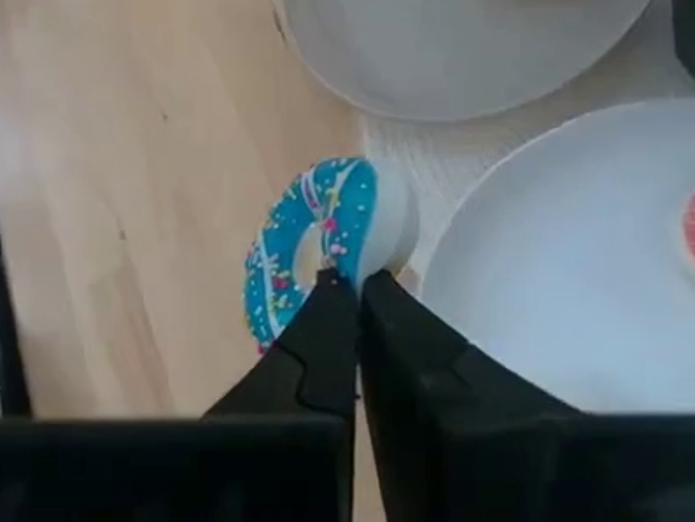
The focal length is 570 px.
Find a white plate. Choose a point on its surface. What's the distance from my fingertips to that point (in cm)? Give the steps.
Where the fingertips would meet: at (363, 301), depth ~ 10.9 cm
White plate: at (440, 42), depth ~ 28.6 cm
Ahead = object depth - fingertip depth = 28.6 - 10.9 = 17.7 cm
Right of the fingertips ~ 5.6 cm
Down from the fingertips ~ -10.0 cm
Total distance = sqrt(ahead**2 + right**2 + down**2) = sqrt(17.7**2 + 5.6**2 + (-10.0)**2) = 21.1 cm
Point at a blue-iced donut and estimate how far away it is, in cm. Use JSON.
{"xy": [342, 218], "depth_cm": 10.8}
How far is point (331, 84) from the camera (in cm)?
28.5
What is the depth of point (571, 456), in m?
0.034
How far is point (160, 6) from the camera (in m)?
0.378
